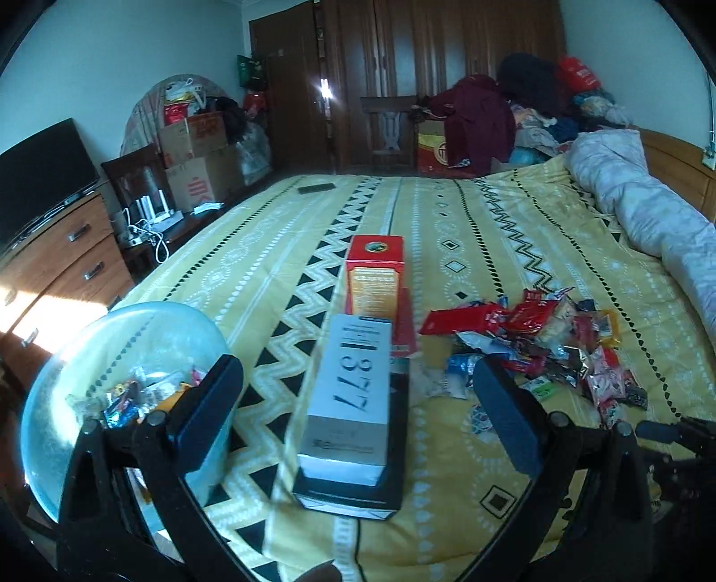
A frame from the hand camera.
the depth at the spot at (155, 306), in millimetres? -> around 321 mm
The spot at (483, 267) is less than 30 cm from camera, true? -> no
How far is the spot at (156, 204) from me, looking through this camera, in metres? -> around 1.22 m
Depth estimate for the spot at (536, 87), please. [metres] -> around 1.03 m
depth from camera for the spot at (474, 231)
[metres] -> around 0.72 m
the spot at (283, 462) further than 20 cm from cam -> yes
